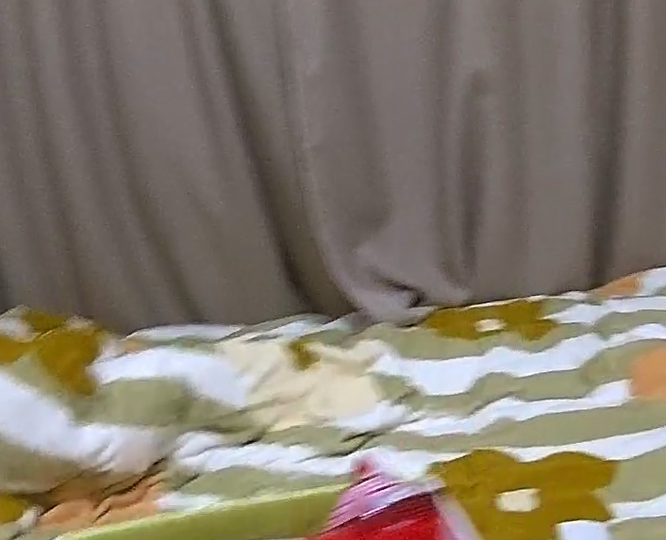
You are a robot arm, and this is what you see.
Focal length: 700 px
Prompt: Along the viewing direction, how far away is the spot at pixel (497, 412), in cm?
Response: about 100cm

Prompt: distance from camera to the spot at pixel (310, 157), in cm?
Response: about 123cm

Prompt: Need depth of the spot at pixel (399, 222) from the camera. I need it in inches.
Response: about 54in

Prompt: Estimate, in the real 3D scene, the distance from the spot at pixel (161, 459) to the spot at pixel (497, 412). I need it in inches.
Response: about 20in

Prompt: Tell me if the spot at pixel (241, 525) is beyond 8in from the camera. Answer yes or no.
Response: yes

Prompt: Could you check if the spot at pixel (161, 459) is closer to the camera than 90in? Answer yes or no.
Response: yes

